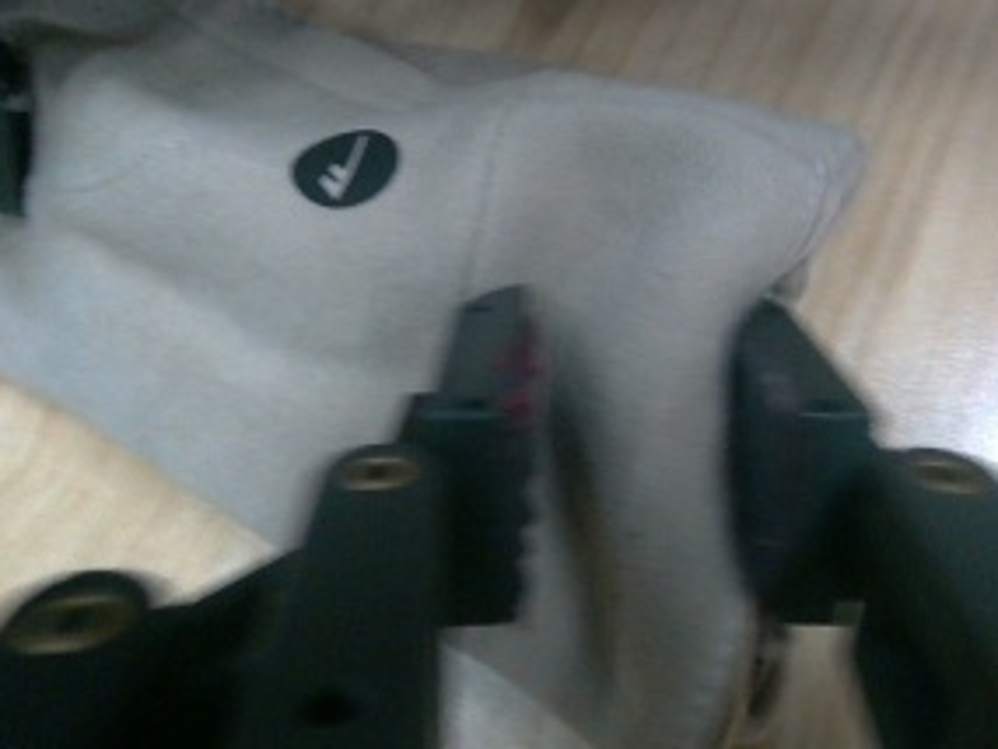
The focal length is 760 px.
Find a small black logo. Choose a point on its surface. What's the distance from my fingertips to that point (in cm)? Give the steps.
Where the fingertips would meet: pixel (611, 380), depth ≈ 11.4 cm
Small black logo: pixel (348, 166), depth ≈ 12.7 cm
Forward = object depth − fingertip depth = 12.7 − 11.4 = 1.3 cm
Right of the fingertips ≈ -4.3 cm
Down from the fingertips ≈ -3.5 cm
Total distance = √(forward² + right² + down²) = √(1.3² + (-4.3)² + (-3.5)²) = 5.7 cm
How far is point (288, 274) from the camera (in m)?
0.12
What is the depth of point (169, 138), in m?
0.14
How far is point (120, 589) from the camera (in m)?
0.06
